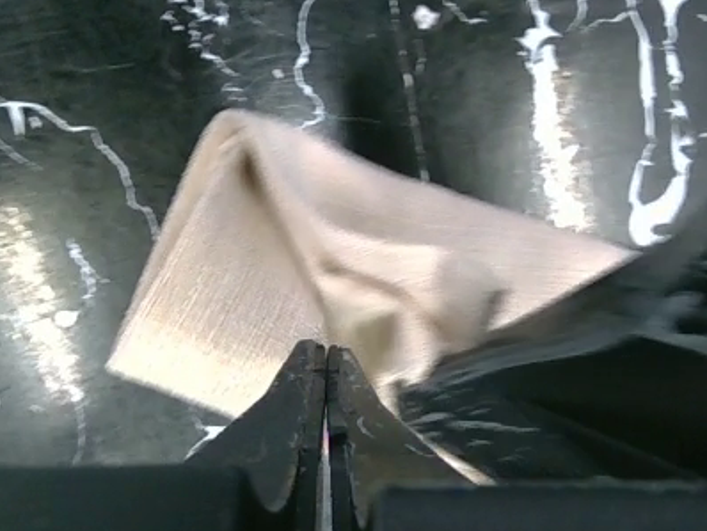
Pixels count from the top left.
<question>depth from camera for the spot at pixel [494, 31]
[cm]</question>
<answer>20.8 centimeters</answer>
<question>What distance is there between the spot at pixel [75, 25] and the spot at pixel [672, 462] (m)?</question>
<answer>0.174 meters</answer>
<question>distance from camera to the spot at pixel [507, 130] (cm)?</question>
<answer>21.5 centimeters</answer>
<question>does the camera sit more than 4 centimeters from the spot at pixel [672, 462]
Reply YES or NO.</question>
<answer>YES</answer>
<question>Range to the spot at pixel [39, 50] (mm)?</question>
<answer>184 millimeters</answer>
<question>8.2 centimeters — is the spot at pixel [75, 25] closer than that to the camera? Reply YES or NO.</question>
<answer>NO</answer>
